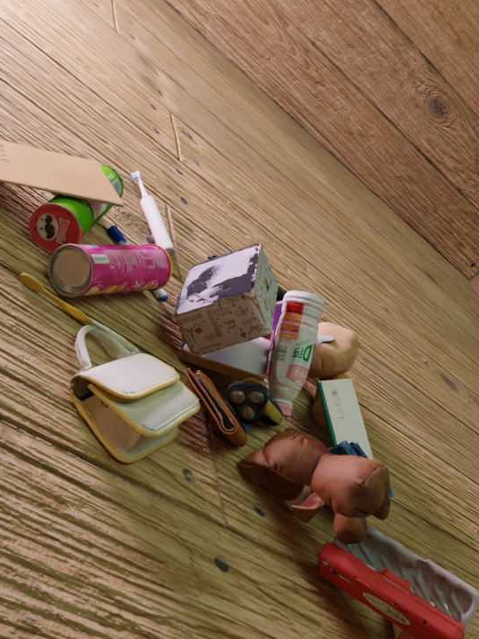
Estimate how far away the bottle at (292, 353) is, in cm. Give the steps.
Edges: (309, 292), (283, 414)
Physical span across the line of sight ≈ 19.9 cm
Span in the image = √((309 − 283)² + (414 − 292)²) = 125 px
Focal length ≈ 810 px
Depth = focal length × physical span / span in the image = 810 × 19.9 / 125 = 129.0 cm
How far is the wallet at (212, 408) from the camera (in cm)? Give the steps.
Edges: (187, 368), (241, 447)
Physical span across the line of sight ≈ 12.9 cm
Span in the image = √((241 − 187)² + (447 − 368)²) = 96 px
Depth = focal length × physical span / span in the image = 810 × 12.9 / 96 = 108.8 cm
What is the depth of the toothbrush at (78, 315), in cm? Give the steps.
Edges: (22, 272), (129, 354)
Physical span across the line of sight ≈ 17.4 cm
Span in the image = √((129 − 22)² + (354 − 272)²) = 135 px
Depth = focal length × physical span / span in the image = 810 × 17.4 / 135 = 104.4 cm
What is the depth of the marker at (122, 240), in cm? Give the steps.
Edges: (109, 225), (165, 302)
Physical span across the line of sight ≈ 14.8 cm
Span in the image = √((165 − 109)² + (302 − 225)²) = 95 px
Depth = focal length × physical span / span in the image = 810 × 14.8 / 95 = 126.2 cm
